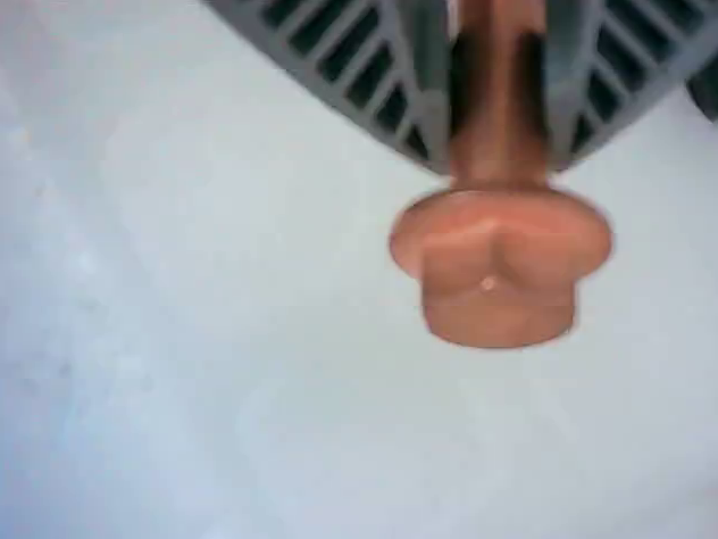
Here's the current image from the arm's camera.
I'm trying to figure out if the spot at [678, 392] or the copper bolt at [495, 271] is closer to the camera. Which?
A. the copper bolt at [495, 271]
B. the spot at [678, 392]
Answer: A.
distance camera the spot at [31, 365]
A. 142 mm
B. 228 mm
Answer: B.
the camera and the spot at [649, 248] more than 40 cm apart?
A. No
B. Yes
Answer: A.
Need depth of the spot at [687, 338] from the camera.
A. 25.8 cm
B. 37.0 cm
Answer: A.
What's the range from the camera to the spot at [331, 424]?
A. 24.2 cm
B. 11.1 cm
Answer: A.
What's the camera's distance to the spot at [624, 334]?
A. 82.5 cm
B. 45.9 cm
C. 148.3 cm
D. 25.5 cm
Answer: D.
